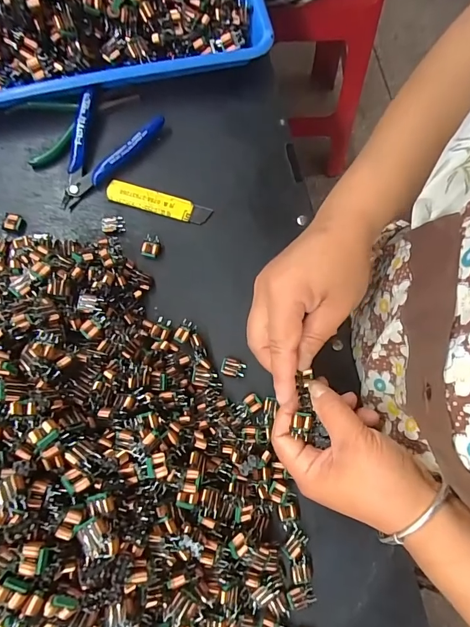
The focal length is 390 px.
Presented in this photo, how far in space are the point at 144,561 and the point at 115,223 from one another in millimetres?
273

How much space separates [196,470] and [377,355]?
0.493 ft

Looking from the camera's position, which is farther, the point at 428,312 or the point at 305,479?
the point at 305,479

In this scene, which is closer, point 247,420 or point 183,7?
point 247,420

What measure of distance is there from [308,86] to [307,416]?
4.114 ft

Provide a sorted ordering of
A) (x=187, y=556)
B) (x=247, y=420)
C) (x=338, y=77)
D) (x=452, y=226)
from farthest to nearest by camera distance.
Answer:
1. (x=338, y=77)
2. (x=247, y=420)
3. (x=187, y=556)
4. (x=452, y=226)

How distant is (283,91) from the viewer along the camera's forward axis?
1.239m

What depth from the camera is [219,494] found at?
0.886 feet

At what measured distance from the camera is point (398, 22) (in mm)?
1284

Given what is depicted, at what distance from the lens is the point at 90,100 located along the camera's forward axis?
39.1 centimetres

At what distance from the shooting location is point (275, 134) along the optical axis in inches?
15.79

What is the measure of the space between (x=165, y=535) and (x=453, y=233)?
25.0cm

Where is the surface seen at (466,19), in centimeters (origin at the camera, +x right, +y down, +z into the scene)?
(17.1, -21.5, 29.6)

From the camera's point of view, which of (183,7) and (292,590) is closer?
(292,590)

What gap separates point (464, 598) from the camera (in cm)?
21.5

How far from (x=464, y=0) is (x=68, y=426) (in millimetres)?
1822

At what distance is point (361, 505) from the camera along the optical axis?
239 mm

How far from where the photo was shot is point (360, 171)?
11.05 inches

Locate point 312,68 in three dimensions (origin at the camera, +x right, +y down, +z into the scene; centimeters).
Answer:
(23.3, -72.2, 120.3)

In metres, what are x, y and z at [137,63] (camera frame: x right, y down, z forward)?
(-0.091, -0.235, 0.391)

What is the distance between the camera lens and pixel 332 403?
26.1 centimetres

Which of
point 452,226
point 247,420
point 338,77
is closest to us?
point 452,226

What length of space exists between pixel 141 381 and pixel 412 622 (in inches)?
10.95
